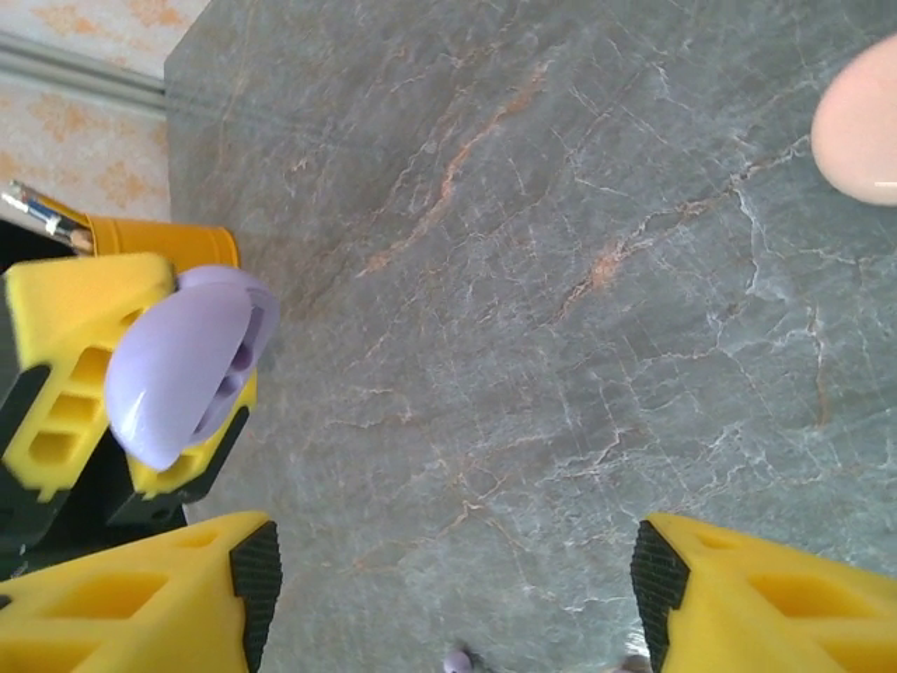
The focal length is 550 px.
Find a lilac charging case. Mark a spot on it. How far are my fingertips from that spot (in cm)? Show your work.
Where the fingertips would meet: pixel (456, 538), depth ≈ 9.3 cm
Lilac charging case: pixel (182, 365), depth ≈ 11.8 cm
Forward = object depth − fingertip depth = 11.8 − 9.3 = 2.5 cm
Right of the fingertips ≈ -5.9 cm
Down from the fingertips ≈ -2.8 cm
Distance = √(forward² + right² + down²) = √(2.5² + (-5.9)² + (-2.8)²) = 7.0 cm
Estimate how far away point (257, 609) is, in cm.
8.5
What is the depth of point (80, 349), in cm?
13.2
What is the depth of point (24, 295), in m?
0.13
